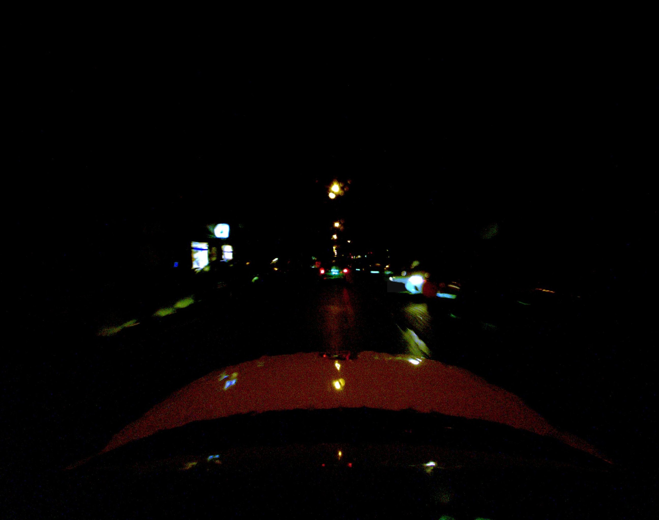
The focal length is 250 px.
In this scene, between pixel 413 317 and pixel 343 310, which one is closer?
pixel 413 317

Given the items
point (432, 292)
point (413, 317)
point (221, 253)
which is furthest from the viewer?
point (221, 253)

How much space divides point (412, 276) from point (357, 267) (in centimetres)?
1382

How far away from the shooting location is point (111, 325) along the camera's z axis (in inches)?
188

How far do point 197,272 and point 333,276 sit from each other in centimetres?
1013

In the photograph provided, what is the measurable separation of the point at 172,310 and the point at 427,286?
704 centimetres

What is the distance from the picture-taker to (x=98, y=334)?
15.0 ft

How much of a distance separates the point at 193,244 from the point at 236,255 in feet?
19.6

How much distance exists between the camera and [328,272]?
55.4ft

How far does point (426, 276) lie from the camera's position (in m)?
7.51

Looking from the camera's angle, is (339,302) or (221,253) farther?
(221,253)

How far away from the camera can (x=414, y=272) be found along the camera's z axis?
9561 mm

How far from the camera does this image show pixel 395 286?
976 cm

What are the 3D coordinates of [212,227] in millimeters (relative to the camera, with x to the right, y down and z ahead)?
(-8076, -2054, 16361)

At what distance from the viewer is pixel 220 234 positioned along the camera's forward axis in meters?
16.4

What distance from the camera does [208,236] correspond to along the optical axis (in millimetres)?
15779

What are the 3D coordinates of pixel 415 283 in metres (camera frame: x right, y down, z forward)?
(3.01, 0.92, 9.17)

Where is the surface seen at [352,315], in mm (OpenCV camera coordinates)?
(518, 1565, 6893)

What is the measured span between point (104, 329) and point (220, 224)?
13938 mm

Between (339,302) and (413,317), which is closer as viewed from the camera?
(413,317)

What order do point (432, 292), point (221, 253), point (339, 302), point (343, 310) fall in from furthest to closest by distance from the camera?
1. point (221, 253)
2. point (339, 302)
3. point (343, 310)
4. point (432, 292)

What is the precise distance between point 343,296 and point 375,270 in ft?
17.5

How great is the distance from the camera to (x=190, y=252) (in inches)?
532
